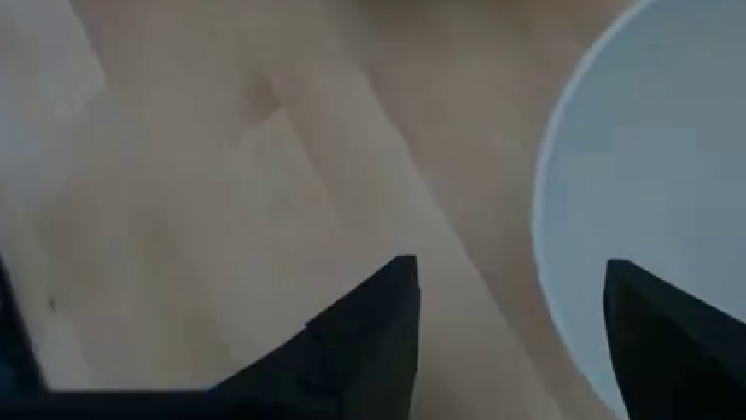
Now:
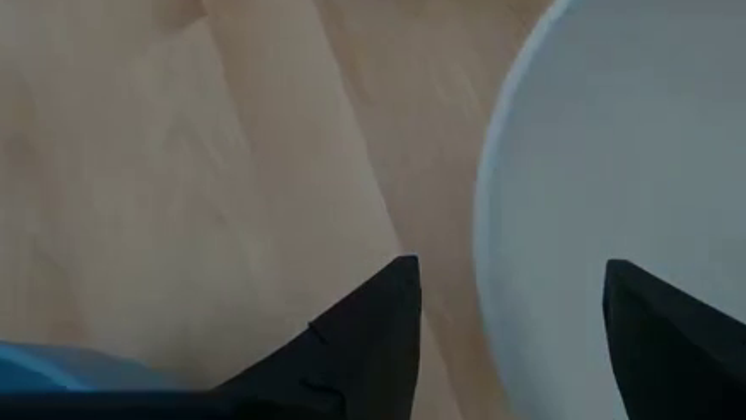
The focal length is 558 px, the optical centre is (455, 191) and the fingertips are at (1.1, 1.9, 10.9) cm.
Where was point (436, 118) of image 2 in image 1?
[488, 165]
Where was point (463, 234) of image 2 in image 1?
[526, 256]
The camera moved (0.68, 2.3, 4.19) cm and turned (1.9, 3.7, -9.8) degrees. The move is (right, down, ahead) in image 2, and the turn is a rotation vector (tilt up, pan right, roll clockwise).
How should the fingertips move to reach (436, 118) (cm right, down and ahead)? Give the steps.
Same point in image 1: (488, 165)
Lens distortion: small
Without the rotation = (488, 165) rotated by (-1.9, -3.7, 9.8) degrees = (454, 186)
Disparity in y = 186 − 118 = 68 px
Pixels from centre = 186 − 191 = -5 px
Depth = (focal length × move down − pixels from centre × move ahead) / disparity = (558 × 2.3 − (-5) × 4.19) / 68 = (1283.4 − (-20.95)) / 68 = 1304.35 / 68 = 19.2 cm
Right of the camera = (x − centre x) × depth / focal length = (436 − 455) × 19.2 / 558 = -0.7 cm
Down from the camera = (y − centre y) × depth / focal length = (118 − 191) × 19.2 / 558 = -2.5 cm
Offset = (right, down, depth) − fingertips = (-0.7, -2.5, 19.2) − (1.1, 1.9, 10.9) = (-1.8, -4.4, 8.3) cm
Is that point where the fingertips would close? no
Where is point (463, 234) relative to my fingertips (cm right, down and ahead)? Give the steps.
Same point in image 1: (526, 256)
Lens distortion: small
Without the rotation = (526, 256) rotated by (-1.9, -3.7, 9.8) degrees = (476, 282)
Disparity in y = 282 − 234 = 48 px
Pixels from centre = 282 − 191 = 91 px
Depth = (focal length × move down − pixels from centre × move ahead) / disparity = (558 × 2.3 − 91 × 4.19) / 48 = (1283.4 − 381.29) / 48 = 902.11 / 48 = 18.8 cm
Right of the camera = (x − centre x) × depth / focal length = (463 − 455) × 18.8 / 558 = 0.3 cm
Down from the camera = (y − centre y) × depth / focal length = (234 − 191) × 18.8 / 558 = 1.4 cm
Offset = (right, down, depth) − fingertips = (0.3, 1.4, 18.8) − (1.1, 1.9, 10.9) = (-0.8, -0.5, 7.9) cm
Is that point where the fingertips would close? no
